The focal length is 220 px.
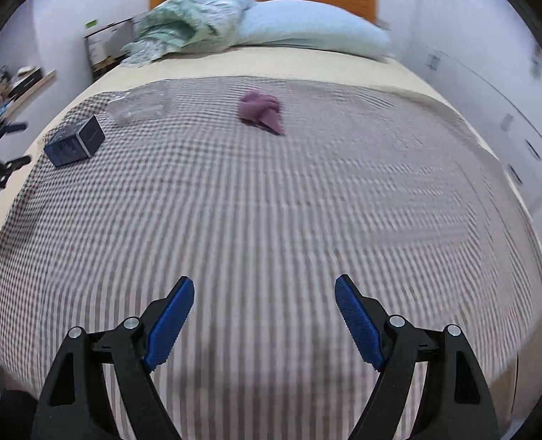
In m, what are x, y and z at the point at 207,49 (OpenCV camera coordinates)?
(-0.265, -0.729, 0.686)

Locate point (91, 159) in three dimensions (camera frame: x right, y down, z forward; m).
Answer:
(-0.325, -0.112, 0.285)

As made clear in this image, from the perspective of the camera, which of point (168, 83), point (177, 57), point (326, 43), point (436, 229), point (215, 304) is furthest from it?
point (326, 43)

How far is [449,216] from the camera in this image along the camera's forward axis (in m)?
0.274

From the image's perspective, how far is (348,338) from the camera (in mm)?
174

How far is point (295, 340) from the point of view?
17.2cm

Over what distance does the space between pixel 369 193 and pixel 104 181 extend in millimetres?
395

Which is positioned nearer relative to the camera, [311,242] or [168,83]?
[311,242]

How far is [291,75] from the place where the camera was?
1.763 feet

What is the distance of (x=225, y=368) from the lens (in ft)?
0.499

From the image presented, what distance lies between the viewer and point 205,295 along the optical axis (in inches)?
7.41

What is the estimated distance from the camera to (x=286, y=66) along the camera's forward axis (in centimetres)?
60.1

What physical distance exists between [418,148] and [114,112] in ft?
2.083

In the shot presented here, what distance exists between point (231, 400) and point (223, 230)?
0.565 ft

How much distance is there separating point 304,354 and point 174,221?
194 millimetres

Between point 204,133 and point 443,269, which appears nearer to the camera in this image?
point 443,269

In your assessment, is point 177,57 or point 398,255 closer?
point 398,255

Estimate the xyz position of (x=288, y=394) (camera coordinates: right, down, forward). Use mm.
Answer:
(16, 150, 143)

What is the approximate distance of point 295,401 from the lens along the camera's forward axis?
138 millimetres

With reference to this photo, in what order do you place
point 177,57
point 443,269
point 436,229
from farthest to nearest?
point 177,57 → point 436,229 → point 443,269

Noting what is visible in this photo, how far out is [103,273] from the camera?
0.184 m

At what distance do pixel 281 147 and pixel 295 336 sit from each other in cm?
26.4

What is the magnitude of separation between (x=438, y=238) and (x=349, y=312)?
0.834 feet
